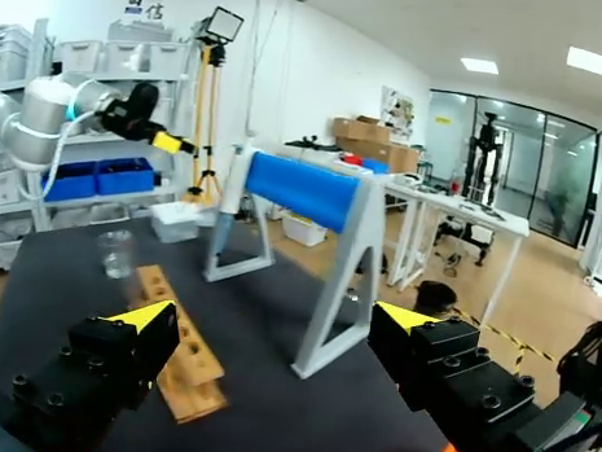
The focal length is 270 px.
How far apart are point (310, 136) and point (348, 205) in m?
3.168

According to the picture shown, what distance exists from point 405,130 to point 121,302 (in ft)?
17.248

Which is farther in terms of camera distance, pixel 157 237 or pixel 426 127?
pixel 426 127

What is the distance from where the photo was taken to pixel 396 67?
13.241 feet

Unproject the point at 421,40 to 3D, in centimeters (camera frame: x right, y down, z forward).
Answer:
(186.5, -267.2, 306.9)

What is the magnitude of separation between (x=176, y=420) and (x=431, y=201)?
1.736 m

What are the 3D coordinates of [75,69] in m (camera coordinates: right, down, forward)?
(-1.417, -0.987, 1.068)

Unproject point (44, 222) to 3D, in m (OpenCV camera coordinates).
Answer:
(-1.741, 0.009, 1.251)

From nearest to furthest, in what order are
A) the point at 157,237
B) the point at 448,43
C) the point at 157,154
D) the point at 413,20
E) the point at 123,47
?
the point at 157,237 → the point at 123,47 → the point at 157,154 → the point at 413,20 → the point at 448,43

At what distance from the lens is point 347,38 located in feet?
10.222

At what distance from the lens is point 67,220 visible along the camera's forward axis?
1529mm

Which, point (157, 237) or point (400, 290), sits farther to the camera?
point (400, 290)

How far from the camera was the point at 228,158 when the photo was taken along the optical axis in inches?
104.73

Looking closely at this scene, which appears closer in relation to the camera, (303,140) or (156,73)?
(156,73)

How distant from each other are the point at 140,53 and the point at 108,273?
1690 mm

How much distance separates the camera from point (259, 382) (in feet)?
1.075

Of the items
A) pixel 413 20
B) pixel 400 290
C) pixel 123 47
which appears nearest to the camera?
pixel 123 47

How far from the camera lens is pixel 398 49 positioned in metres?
3.725

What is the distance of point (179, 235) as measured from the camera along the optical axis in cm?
66.4

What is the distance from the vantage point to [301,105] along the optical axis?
3.039 metres

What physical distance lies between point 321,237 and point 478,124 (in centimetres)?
454.8

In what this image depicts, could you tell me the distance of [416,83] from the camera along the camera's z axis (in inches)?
180.76

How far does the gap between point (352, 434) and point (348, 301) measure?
0.956ft
